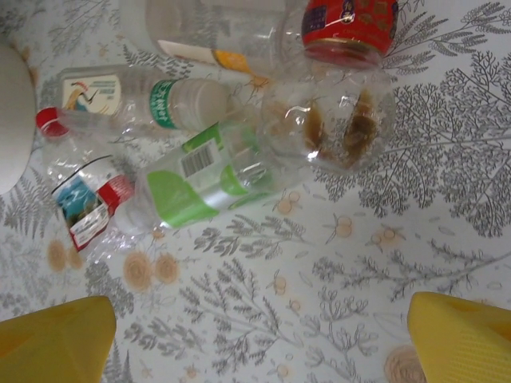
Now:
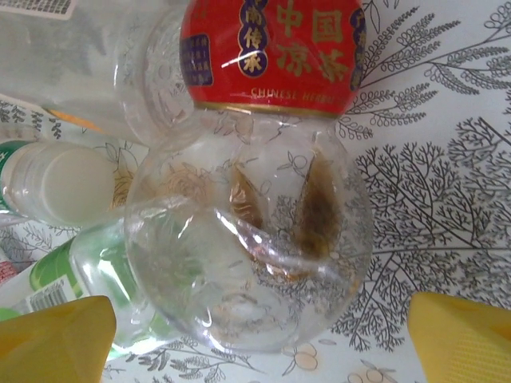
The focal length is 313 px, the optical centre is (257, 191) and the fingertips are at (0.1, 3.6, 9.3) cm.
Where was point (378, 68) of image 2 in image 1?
[403, 43]
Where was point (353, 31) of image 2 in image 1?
[392, 11]
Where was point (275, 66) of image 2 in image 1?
[356, 19]
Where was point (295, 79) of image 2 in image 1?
[365, 26]
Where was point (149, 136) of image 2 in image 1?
[277, 63]
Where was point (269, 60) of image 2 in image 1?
[354, 16]
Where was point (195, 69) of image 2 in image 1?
[315, 22]
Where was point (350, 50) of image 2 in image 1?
[390, 19]
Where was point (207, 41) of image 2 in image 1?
[326, 8]
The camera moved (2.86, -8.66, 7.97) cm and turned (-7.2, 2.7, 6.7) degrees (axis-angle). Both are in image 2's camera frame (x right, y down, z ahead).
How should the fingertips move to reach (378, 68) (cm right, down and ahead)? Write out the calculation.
In image 1: (403, 43)
Lens distortion: small
Corrected for the turn = (403, 43) rotated by (7.2, -2.7, -6.7) degrees = (374, -21)
Disparity in y = -21 − 68 = -89 px
Pixels from centre = -21 − 191 = -212 px
Depth = (focal length × move down − pixels from centre × move ahead) / disparity = (313 × (-8.66) − (-212) × 7.97) / (-89) = (-2710.58 − (-1689.64)) / (-89) = -1020.94 / (-89) = 11.5 cm
Right of the camera = (x − centre x) × depth / focal length = (378 − 257) × 11.5 / 313 = 4.4 cm
Down from the camera = (y − centre y) × depth / focal length = (68 − 191) × 11.5 / 313 = -4.5 cm
From the fingertips = (right, down, depth) − fingertips = (4.4, -4.5, 11.5) − (0.1, 3.6, 9.3) = (4.3, -8.1, 2.2) cm
Between the fingers? no
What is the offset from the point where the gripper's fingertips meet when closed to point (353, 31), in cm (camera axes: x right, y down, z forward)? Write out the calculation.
In image 1: (392, 11)
Lens distortion: small
Corrected for the turn = (392, 11) rotated by (7.2, -2.7, -6.7) degrees = (360, -57)
Disparity in y = -57 − 31 = -88 px
Pixels from centre = -57 − 191 = -248 px
Depth = (focal length × move down − pixels from centre × move ahead) / disparity = (313 × (-8.66) − (-248) × 7.97) / (-88) = (-2710.58 − (-1976.56)) / (-88) = -734.02 / (-88) = 8.3 cm
Right of the camera = (x − centre x) × depth / focal length = (353 − 257) × 8.3 / 313 = 2.5 cm
Down from the camera = (y − centre y) × depth / focal length = (31 − 191) × 8.3 / 313 = -4.2 cm
From the fingertips = (right, down, depth) − fingertips = (2.5, -4.2, 8.3) − (0.1, 3.6, 9.3) = (2.4, -7.8, -1.0) cm
Between the fingers? no
